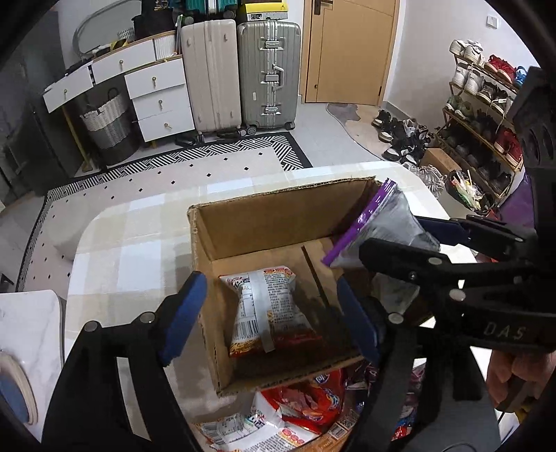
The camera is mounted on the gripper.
Report the depth value at the open cardboard box at (278, 212). Round it.
I'd say 22 cm.

What distance separates the surface at (147, 153) from the camera? Round it.
I'd estimate 117 cm.

i need the depth for the surface at (269, 298)
Round it.
Somewhere near 19 cm.

camera distance: the surface at (425, 139) less than the surface at (308, 193)? Yes or no?
no

